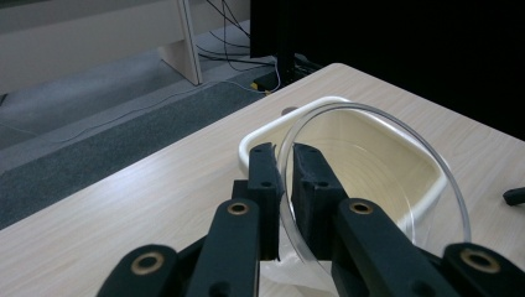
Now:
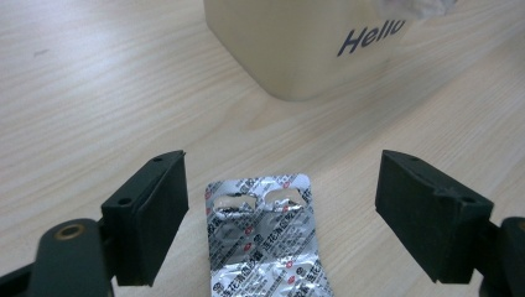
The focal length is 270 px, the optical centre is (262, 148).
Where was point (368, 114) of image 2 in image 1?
out of view
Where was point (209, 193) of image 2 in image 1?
out of view
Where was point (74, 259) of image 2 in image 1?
on the gripper
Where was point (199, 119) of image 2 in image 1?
out of view
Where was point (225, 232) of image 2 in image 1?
out of view
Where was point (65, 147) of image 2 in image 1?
out of view
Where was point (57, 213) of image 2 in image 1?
out of view
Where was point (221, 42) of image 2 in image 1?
hidden
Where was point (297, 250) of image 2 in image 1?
out of view
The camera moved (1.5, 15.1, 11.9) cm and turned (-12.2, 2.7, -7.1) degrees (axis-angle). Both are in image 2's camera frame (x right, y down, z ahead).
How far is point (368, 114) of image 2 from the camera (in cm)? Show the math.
Same point in image 1: out of view, so can't triangulate
Depth by eye ≈ 21.3 cm
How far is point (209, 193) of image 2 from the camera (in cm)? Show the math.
Same point in image 1: out of view, so can't triangulate
Depth by eye ≈ 14.0 cm
